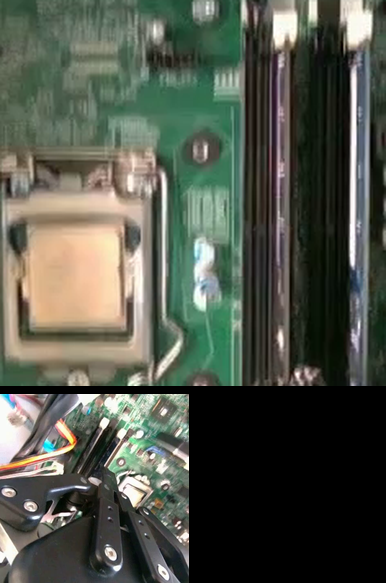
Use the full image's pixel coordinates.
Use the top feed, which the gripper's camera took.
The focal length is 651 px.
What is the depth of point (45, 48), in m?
0.201
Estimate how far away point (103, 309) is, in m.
0.198
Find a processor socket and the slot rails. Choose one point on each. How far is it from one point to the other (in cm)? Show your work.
Processor socket: pixel (76, 277), depth ≈ 19.8 cm
Slot rails: pixel (309, 197), depth ≈ 19.5 cm
Difference in the image plane ≈ 7.5 cm
Depth difference = 19.8 - 19.5 = 0.3 cm
Total distance = √(difference in the image plane² + depth difference²) = √(7.5² + 0.3²) = 7.5 cm
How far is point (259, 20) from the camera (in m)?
0.195
